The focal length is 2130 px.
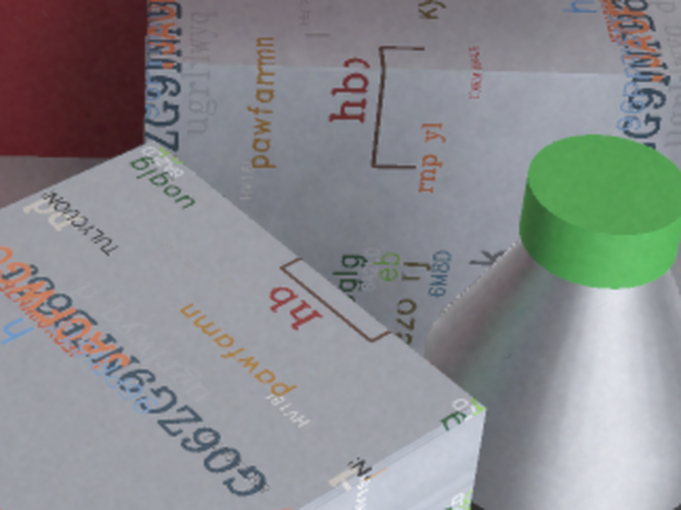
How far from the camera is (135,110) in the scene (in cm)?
63.5

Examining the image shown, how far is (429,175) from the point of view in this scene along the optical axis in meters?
0.554

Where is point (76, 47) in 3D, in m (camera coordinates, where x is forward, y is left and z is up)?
(0.619, 0.077, 0.061)

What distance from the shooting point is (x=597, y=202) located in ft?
1.292

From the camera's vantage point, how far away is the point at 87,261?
315 mm

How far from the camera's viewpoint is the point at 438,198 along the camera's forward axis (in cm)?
55.9

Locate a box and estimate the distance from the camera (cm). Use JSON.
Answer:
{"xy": [469, 72], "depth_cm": 53.4}

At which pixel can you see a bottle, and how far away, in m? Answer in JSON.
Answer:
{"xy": [570, 475], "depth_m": 0.407}

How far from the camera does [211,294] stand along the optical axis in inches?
12.25

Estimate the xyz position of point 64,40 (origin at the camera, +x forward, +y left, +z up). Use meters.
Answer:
(0.617, 0.081, 0.063)

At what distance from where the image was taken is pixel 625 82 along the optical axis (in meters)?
0.538

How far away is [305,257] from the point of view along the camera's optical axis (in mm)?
570
